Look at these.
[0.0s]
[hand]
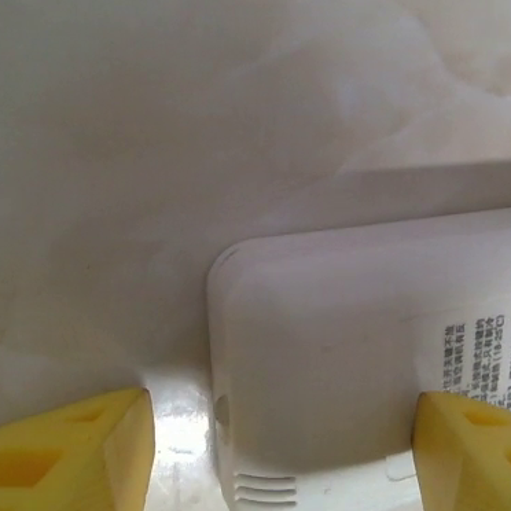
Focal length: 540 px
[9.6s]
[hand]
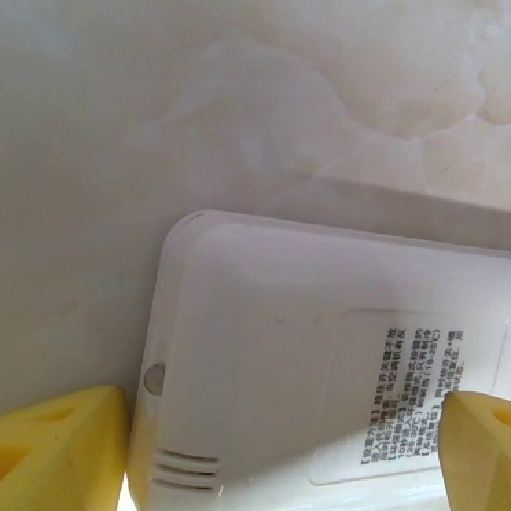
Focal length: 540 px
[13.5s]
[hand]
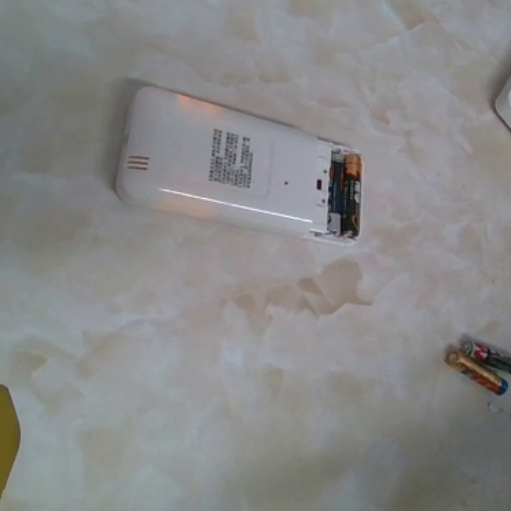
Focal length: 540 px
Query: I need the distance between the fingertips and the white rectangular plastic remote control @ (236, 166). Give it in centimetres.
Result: The gap is 17.0 centimeters.
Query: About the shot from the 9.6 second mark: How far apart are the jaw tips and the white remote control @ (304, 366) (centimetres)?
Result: My estimate: 1.1 centimeters.
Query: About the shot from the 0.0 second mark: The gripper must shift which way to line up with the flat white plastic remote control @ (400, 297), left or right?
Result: Right for the flat white plastic remote control @ (400, 297).
